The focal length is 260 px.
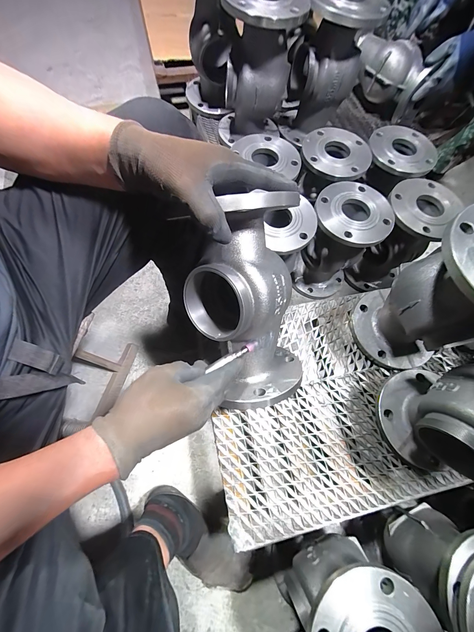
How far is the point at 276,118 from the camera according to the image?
2.645 ft

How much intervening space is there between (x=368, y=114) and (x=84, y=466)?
119.0 centimetres

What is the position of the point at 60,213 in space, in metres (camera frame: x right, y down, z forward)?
(-0.233, -0.135, 0.345)

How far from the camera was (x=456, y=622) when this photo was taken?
1.091 feet

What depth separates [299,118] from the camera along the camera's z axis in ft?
2.550

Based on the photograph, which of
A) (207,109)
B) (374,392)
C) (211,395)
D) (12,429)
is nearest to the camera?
(211,395)

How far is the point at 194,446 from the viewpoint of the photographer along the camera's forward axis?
0.642 meters

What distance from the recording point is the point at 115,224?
352mm

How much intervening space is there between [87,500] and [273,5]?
3.652 feet

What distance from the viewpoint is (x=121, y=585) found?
312 millimetres

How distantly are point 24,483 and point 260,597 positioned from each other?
1.968 ft

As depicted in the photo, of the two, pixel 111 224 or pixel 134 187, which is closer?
pixel 134 187

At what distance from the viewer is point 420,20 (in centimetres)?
77.3

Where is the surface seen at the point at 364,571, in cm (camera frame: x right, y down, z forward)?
(17.2, 34.3, 35.1)

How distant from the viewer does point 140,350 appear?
724 millimetres

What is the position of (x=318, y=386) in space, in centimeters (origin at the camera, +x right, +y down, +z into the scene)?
(16.2, 14.0, 51.9)

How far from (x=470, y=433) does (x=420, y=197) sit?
545mm

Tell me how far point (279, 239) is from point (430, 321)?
0.305 metres

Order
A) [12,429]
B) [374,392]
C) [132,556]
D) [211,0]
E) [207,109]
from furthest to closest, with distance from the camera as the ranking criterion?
1. [207,109]
2. [211,0]
3. [374,392]
4. [132,556]
5. [12,429]

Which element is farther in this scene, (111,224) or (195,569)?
(195,569)

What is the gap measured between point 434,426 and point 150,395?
38.6cm

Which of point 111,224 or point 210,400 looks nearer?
point 210,400

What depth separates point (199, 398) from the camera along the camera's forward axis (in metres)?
0.280
